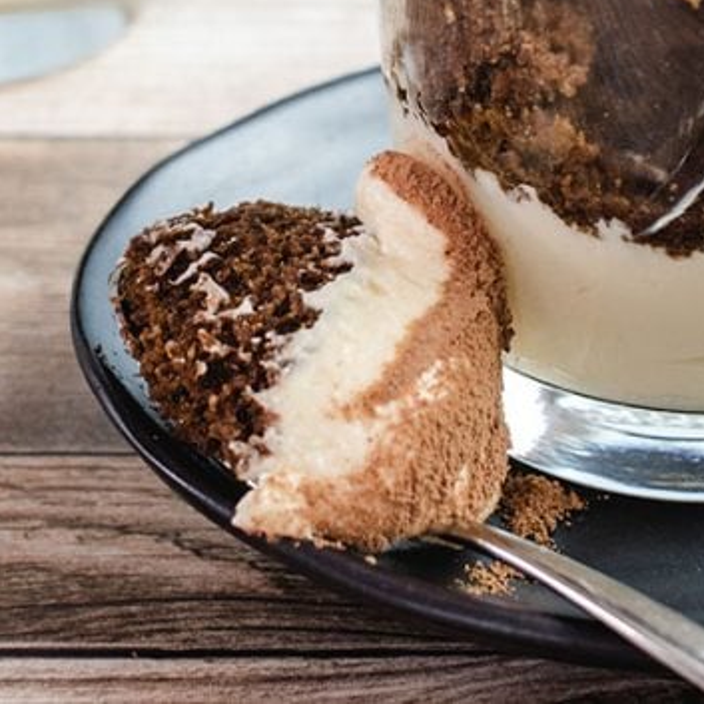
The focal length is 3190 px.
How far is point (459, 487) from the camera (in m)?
0.36
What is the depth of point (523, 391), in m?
0.38
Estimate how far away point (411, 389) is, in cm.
35.9
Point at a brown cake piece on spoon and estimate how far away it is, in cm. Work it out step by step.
Position in the image: (332, 355)
Edges: (140, 232), (503, 465)
Size in the image = √((503 − 140)² + (465 − 232)²) = 431 px
Physical size ≈ 5.0 cm
Distance from the camera = focal length × physical size / size in the image = 3190 × 5.0 / 431 = 37.0 cm
